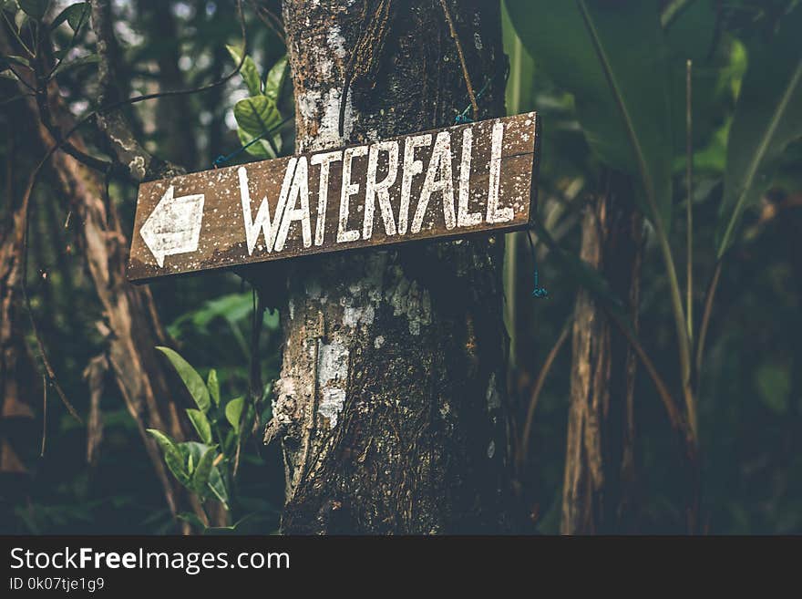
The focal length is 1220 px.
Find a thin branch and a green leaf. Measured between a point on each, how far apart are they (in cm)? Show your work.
Thin branch: pixel (691, 192), depth ~ 216.5 cm
Green leaf: pixel (190, 378), depth ~ 190.7 cm
Gap in the image plane ~ 90.0 cm
Depth gap = 216.5 - 190.7 = 25.8 cm
Distance = sqrt(gap in the image plane**2 + depth gap**2) = sqrt(90.0**2 + 25.8**2) = 93.6 cm
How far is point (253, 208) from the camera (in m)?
1.586
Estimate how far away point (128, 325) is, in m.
2.015
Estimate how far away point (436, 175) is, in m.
1.505
